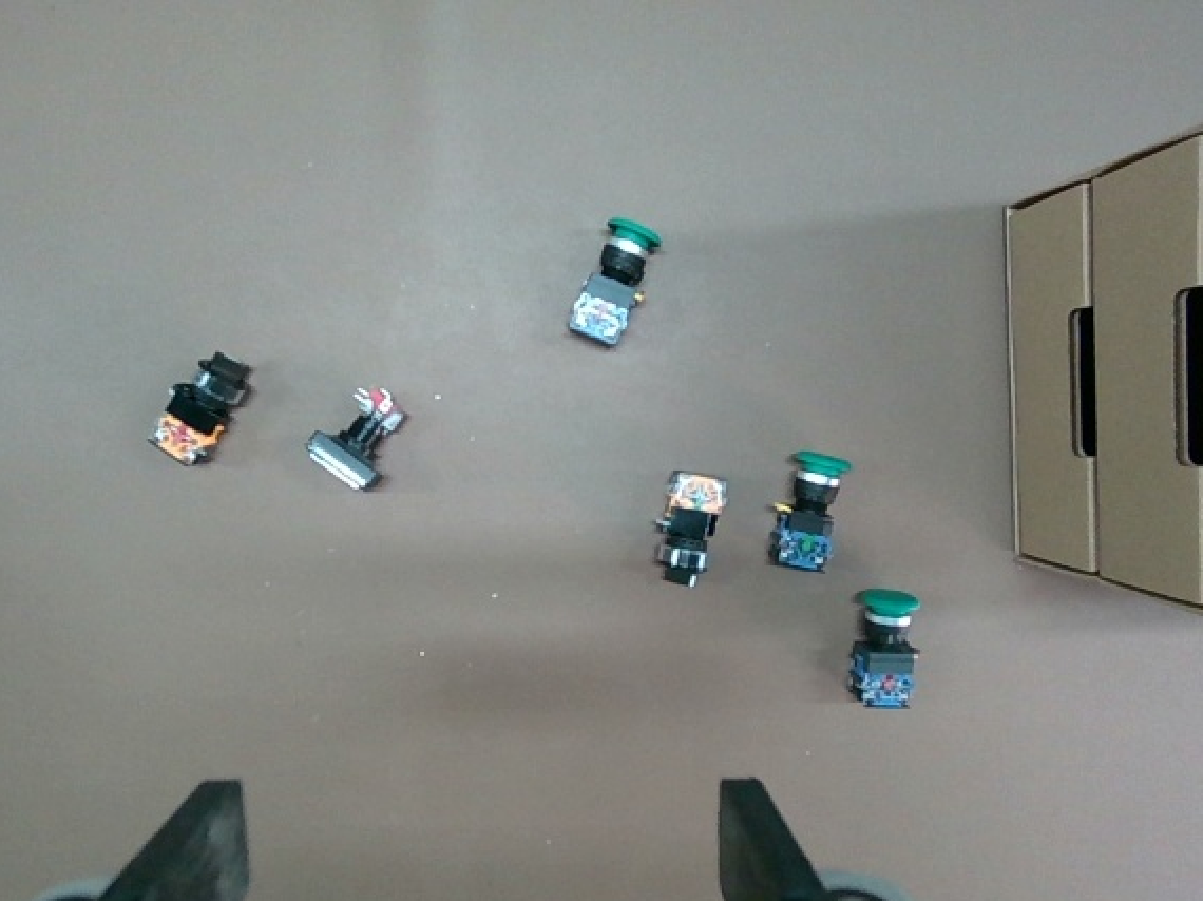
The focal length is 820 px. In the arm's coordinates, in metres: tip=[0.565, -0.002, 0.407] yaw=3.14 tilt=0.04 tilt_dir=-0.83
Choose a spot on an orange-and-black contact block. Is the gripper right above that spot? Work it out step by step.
Orange-and-black contact block: at (689, 522)
Going straight down, the gripper lands at: (528, 543)
Offset right in the image ≈ 0.110 m
Offset up in the image ≈ 0.016 m
Image right, in the arm's axes = (cos(yaw), sin(yaw)) = (cos(3.14), sin(3.14)) = (-1.000, 0.002)
Image up, in the arm's axes = (-sin(yaw), cos(yaw)) = (-0.002, -1.000)
Move = offset right * image right + offset up * image up = 0.110 * (-1.000, 0.002) + 0.016 * (-0.002, -1.000) = (-0.110, -0.016) m
Target = tip + move = (0.565, -0.002) + (-0.110, -0.016) = (0.455, -0.018) m
Length of the move = sqrt((-0.110)^2 + (-0.016)^2) = 0.111 m
Lined up (within 0.02 m)? 0.111 >= 0.02, so no
